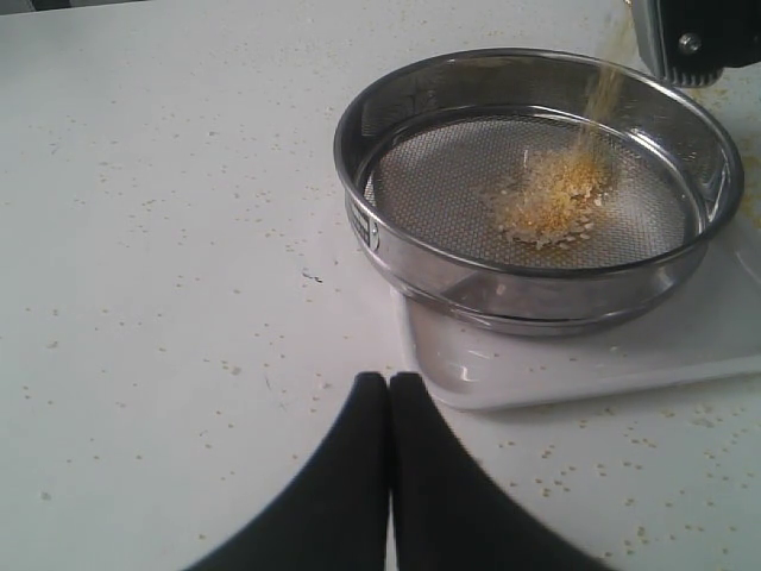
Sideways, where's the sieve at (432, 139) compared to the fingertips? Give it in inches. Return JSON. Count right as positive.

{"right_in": 1.3}

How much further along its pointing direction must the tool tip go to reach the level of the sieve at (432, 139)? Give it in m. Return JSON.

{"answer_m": 0.291}

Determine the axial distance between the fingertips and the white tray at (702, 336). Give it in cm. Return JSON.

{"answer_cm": 15.2}

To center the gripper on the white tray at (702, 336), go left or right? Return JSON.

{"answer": "right"}

